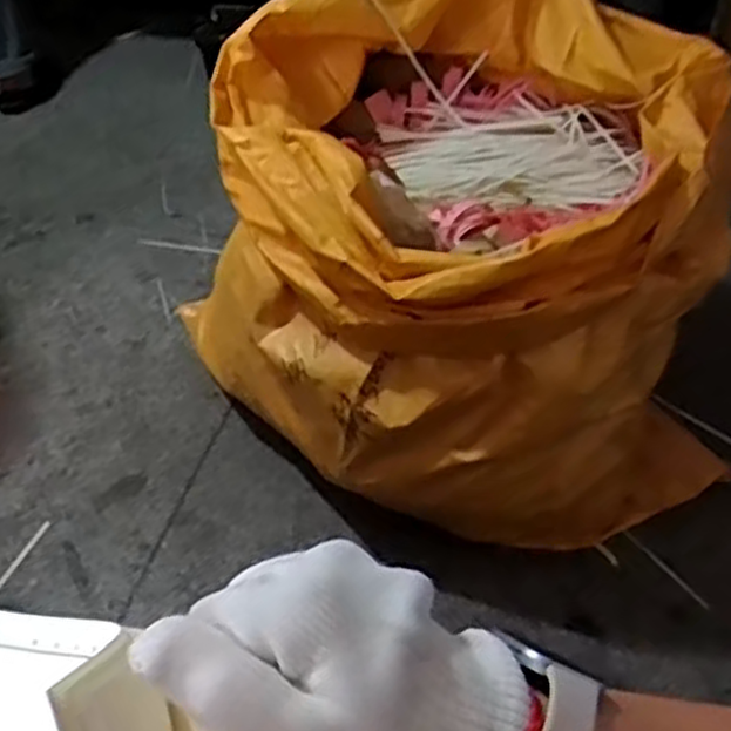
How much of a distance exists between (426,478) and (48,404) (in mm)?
795

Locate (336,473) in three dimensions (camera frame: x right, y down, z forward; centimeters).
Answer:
(-4.2, 15.7, 125.0)

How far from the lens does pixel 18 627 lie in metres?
0.404

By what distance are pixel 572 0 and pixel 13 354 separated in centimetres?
121.6

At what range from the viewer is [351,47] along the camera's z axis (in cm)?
123.8

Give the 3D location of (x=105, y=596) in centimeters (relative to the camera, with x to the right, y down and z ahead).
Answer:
(-39.4, 35.1, 131.3)

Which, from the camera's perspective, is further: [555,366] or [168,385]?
[168,385]

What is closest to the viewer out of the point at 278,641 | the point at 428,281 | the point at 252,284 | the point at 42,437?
the point at 278,641

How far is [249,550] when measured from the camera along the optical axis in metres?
1.338

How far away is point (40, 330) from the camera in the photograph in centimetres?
176.3

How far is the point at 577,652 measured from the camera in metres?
1.175

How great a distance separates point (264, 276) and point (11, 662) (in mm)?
843

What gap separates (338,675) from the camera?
0.867ft

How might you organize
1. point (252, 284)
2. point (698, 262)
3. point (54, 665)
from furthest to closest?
point (252, 284) → point (698, 262) → point (54, 665)

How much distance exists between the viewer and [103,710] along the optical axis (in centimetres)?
27.4

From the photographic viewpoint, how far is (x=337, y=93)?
4.126 ft

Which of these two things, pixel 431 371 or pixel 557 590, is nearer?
pixel 431 371

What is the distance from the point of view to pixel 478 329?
1.049 meters

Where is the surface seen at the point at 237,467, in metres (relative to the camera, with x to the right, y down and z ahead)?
(-0.217, 0.175, 1.475)

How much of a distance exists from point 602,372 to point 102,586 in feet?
2.684

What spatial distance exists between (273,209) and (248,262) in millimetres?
117

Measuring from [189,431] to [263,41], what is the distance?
2.265 ft

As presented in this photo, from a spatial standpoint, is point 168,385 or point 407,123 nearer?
point 407,123
